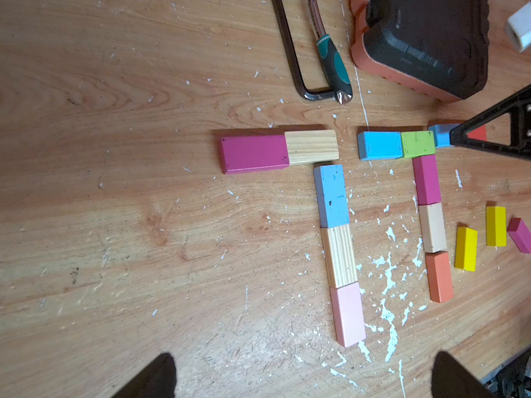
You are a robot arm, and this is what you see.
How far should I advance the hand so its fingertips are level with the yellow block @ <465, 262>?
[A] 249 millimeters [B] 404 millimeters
[A] 249 millimeters
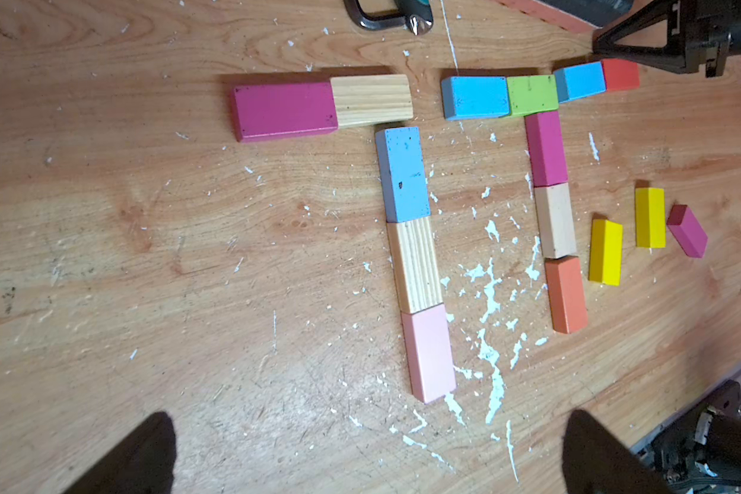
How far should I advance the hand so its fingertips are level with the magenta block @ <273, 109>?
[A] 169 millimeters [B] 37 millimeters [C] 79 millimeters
[A] 169 millimeters
